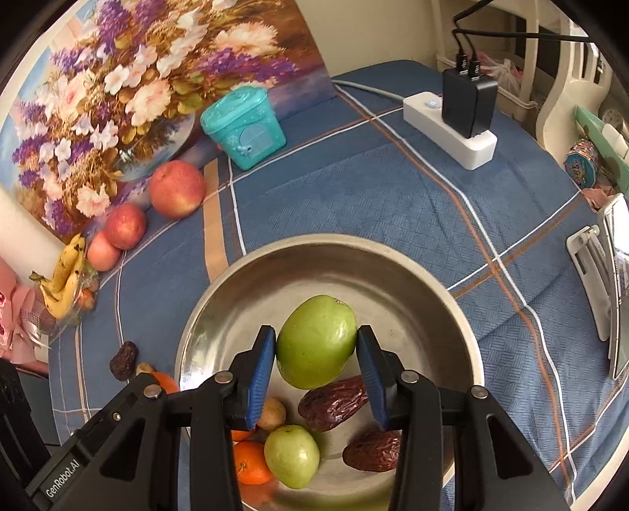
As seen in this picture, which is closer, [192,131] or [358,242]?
[358,242]

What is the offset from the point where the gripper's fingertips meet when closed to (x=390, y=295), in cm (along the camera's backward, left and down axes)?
(-4.0, -5.5, -1.8)

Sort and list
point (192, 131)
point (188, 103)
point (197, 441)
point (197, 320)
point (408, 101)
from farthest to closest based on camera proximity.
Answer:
1. point (192, 131)
2. point (188, 103)
3. point (408, 101)
4. point (197, 320)
5. point (197, 441)

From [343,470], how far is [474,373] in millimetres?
120

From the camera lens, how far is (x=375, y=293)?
0.176 metres

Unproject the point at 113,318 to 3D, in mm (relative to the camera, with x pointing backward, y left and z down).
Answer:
(-272, 310, 75)

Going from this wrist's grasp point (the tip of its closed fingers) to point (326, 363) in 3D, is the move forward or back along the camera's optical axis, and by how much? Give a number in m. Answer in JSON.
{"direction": "back", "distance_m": 0.024}

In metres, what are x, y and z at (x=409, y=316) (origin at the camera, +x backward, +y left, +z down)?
(-0.162, -0.069, 0.033)

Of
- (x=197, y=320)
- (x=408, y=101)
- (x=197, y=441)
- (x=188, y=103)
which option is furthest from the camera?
(x=188, y=103)

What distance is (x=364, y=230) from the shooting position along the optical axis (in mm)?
195

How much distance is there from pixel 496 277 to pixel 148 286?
1.236 feet

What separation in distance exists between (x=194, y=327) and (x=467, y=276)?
8.99 inches

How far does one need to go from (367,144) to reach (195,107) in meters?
0.241

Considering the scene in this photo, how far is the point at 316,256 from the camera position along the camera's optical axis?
18.3 centimetres

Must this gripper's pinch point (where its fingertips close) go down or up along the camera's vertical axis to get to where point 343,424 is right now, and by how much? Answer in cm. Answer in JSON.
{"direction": "down", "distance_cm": 7.9}

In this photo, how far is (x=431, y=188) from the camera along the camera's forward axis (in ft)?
0.621

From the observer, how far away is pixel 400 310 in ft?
0.547

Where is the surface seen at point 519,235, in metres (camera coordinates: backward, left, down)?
(-0.155, -0.183, -0.031)

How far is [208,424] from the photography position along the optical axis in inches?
2.06

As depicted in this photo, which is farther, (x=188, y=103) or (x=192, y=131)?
(x=192, y=131)

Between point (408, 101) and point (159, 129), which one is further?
point (159, 129)

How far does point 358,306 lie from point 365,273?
27mm

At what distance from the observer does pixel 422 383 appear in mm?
70

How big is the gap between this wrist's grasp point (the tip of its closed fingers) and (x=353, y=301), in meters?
0.063

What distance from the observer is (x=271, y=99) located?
27.7cm

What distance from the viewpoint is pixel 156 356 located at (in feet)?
0.730

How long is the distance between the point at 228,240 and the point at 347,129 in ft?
0.632
